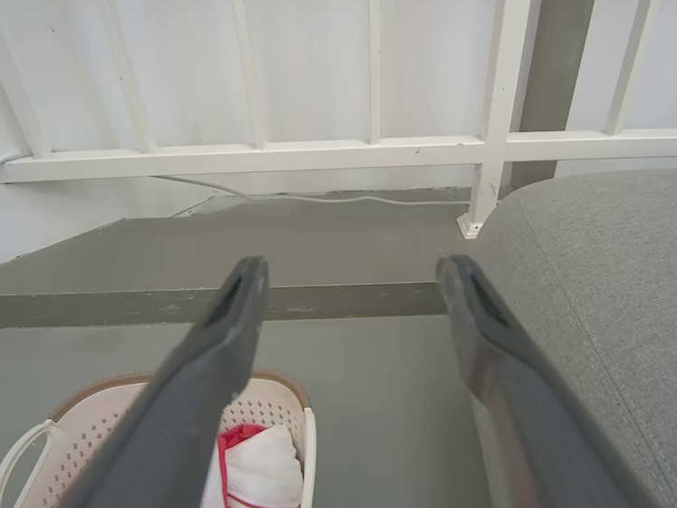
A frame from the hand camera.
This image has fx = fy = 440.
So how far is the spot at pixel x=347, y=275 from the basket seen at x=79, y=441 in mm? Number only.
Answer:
439
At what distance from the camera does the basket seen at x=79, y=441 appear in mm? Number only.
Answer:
489
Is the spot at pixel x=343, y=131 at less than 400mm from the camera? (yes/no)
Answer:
no
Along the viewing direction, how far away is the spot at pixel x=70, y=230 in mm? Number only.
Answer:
910
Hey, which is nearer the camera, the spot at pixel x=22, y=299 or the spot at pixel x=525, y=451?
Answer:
spot at pixel x=525, y=451
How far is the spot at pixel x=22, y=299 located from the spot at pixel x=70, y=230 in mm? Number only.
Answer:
192
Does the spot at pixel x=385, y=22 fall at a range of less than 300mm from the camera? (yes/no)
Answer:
no
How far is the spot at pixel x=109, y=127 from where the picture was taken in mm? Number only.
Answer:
870
